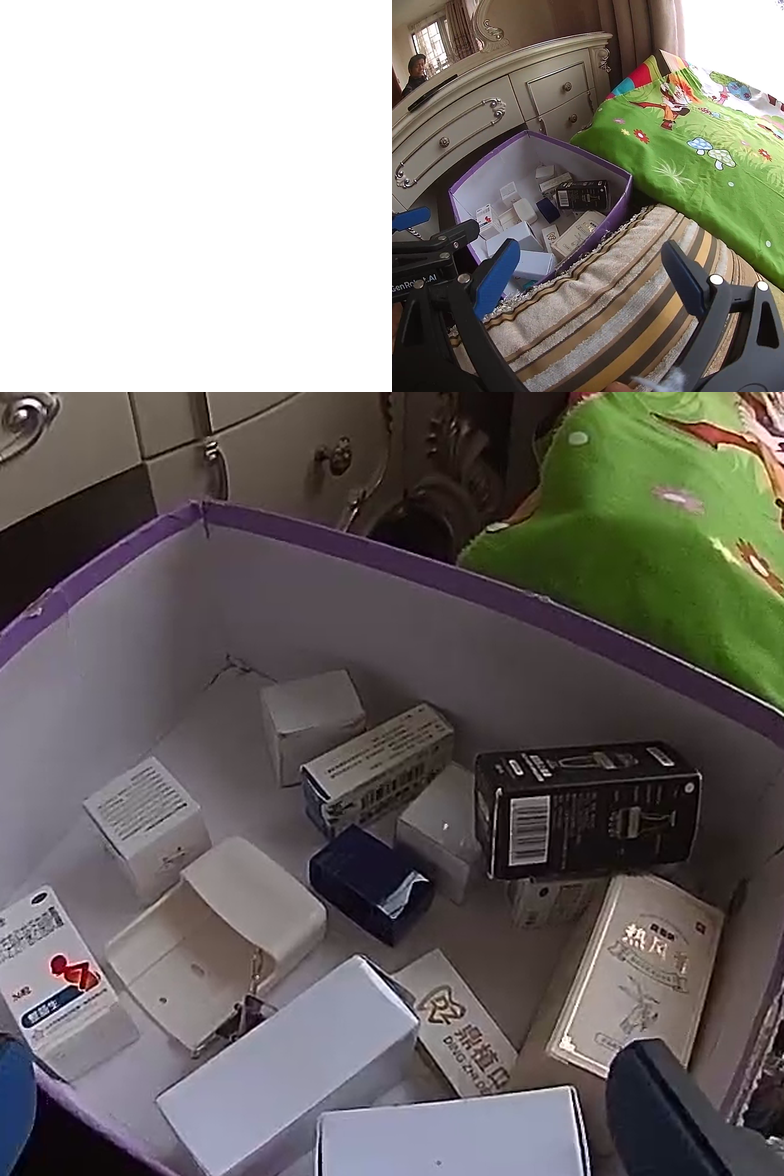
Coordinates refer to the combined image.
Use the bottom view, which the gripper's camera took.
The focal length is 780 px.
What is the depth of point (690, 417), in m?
0.360
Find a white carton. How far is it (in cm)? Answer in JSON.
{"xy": [452, 1158], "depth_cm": 21.9}
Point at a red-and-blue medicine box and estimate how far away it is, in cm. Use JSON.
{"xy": [55, 982], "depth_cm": 28.8}
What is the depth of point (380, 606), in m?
0.341
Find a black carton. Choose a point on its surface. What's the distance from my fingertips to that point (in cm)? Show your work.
Where the fingertips would meet: at (315, 1027), depth: about 13.1 cm
Black carton: at (591, 807), depth: about 27.2 cm
Forward = object depth - fingertip depth = 27.2 - 13.1 = 14.1 cm
Right of the fingertips: about 10.0 cm
Down from the fingertips: about -4.1 cm
Total distance = sqrt(forward^2 + right^2 + down^2) = sqrt(14.1^2 + 10.0^2 + (-4.1)^2) = 17.8 cm
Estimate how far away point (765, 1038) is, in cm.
18.9
